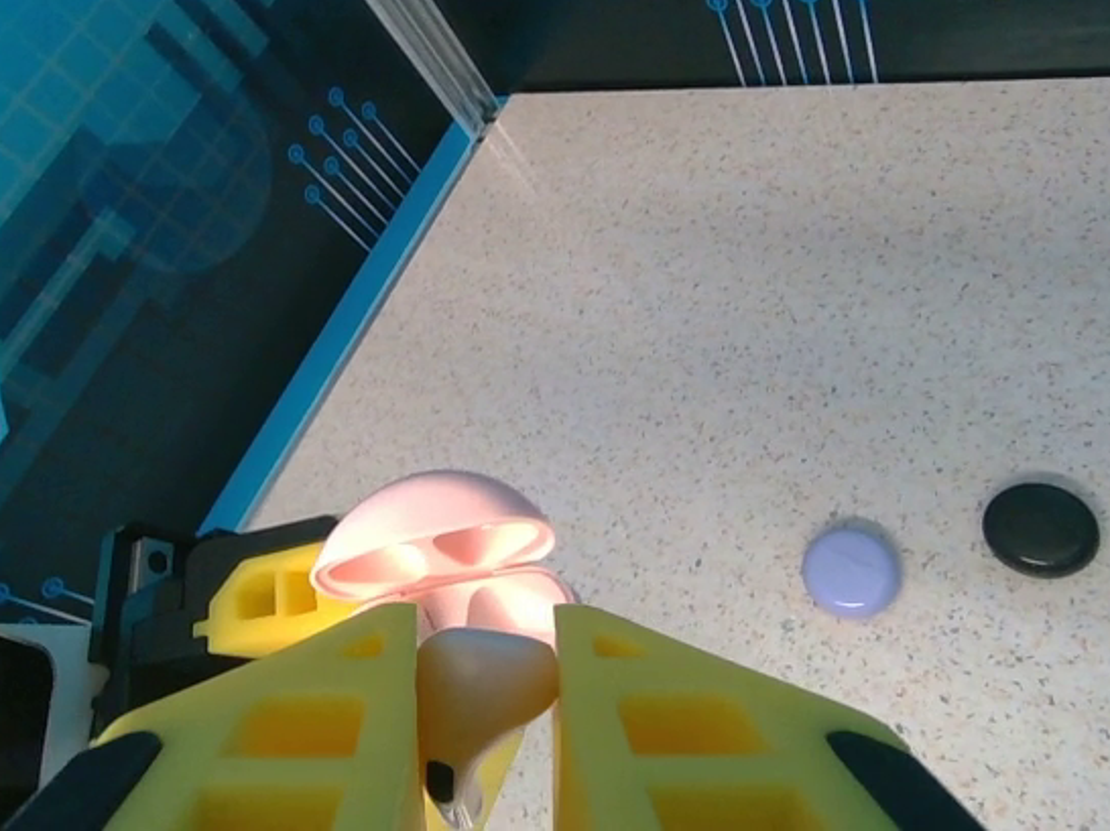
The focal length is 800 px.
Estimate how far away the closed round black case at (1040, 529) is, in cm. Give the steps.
Real size ≈ 4.7 cm
Edge pixels: (1040, 484), (1040, 576)
Size in the image = 576 − 484 = 92 px
Distance = focal length × real size ÷ size in the image = 800 × 4.7 ÷ 92 = 40.9 cm
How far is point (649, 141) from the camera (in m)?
0.720
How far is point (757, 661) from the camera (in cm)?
45.0
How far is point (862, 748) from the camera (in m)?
0.060
